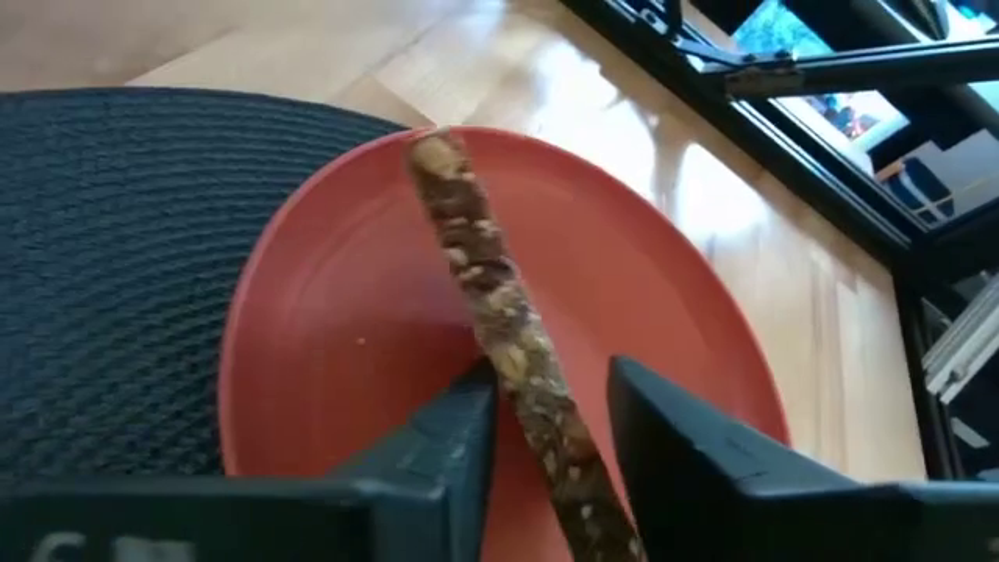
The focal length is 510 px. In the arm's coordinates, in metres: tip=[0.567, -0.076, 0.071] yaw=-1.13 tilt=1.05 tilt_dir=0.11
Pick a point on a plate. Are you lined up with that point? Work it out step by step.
Plate: at (345, 359)
Where the gripper would land if lowered vertically: (435, 454)
Gap right in the image ≈ -0.035 m
Gap up in the image ≈ 0.018 m
Image right, in the arm's axes = (cos(yaw), sin(yaw)) = (cos(-1.13), sin(-1.13)) = (0.427, -0.904)
Image up, in the arm's axes = (-sin(yaw), cos(yaw)) = (0.904, 0.427)
Move = gap right × image right + gap up × image up = -0.035 × (0.427, -0.904) + 0.018 × (0.904, 0.427) = (0.001, 0.039) m
Target = tip + move = (0.567, -0.076) + (0.001, 0.039) = (0.568, -0.037) m
Distance to move = √(0.001² + 0.039²) = 0.039 m
Lined up (within 0.02 m)? 0.039 ≥ 0.02, so no
